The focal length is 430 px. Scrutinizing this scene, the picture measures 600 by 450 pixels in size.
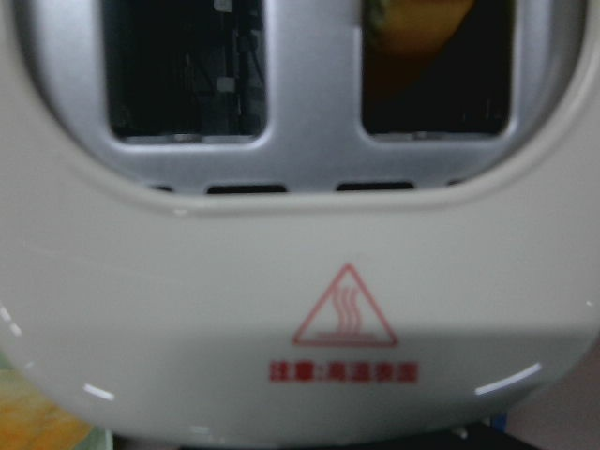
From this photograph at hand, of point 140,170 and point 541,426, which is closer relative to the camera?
point 140,170

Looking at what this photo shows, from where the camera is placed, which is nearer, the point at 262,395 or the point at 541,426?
the point at 262,395

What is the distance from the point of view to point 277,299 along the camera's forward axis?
74mm

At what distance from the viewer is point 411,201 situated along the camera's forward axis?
0.07 m

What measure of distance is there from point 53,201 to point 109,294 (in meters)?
0.02

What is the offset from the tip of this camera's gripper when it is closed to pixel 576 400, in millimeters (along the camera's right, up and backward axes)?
(147, -44, -91)

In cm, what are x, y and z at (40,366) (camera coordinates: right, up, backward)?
(-4.7, -2.5, -7.6)

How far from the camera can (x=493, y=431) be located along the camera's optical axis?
0.344 ft

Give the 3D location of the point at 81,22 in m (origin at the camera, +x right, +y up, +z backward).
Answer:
(-0.036, 0.032, -0.069)

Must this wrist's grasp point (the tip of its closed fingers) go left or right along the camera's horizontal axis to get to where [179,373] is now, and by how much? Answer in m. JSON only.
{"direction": "left", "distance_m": 0.033}

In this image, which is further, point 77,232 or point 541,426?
point 541,426

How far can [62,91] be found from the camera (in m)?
0.07

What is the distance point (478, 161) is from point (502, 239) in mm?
14

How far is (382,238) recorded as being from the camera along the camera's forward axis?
0.242 feet

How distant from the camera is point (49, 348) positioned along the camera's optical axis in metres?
0.07

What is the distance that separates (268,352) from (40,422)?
7.17 inches

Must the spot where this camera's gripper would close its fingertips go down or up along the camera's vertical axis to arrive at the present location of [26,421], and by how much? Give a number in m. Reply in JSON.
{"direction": "down", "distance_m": 0.030}

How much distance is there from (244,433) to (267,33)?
70 millimetres

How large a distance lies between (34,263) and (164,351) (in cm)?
2.6

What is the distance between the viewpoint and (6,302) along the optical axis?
0.242 feet

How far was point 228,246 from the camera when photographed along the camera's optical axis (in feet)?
0.24

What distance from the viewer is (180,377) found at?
0.07 metres

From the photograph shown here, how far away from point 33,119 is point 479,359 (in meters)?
0.09

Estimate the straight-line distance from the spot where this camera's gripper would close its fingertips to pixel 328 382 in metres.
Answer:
0.09

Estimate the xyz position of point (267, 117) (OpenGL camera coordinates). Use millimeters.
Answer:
(-7, 18, -75)
